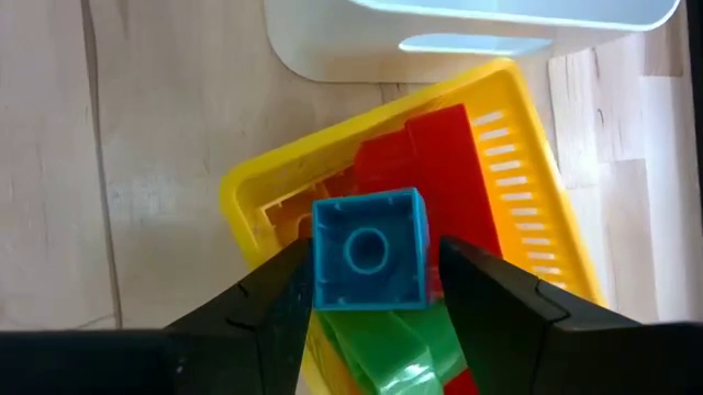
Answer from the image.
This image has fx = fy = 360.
Estimate the distance between the fingertips and the yellow basket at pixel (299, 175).
a. 3.8cm
b. 2.0cm
a. 3.8cm
How far is the red block at pixel (423, 157) from where the picture was taken?
a. 22.2cm
b. 44.3cm
c. 5.6cm
d. 11.1cm
d. 11.1cm
What's the horizontal offset of the red block at pixel (423, 157) from the tool tip in this view in cm?
right by 1.2cm
The small blue block at pixel (369, 226): lateral and vertical shift needed to align the TCP in cm?
left by 0.5cm, up by 1.2cm
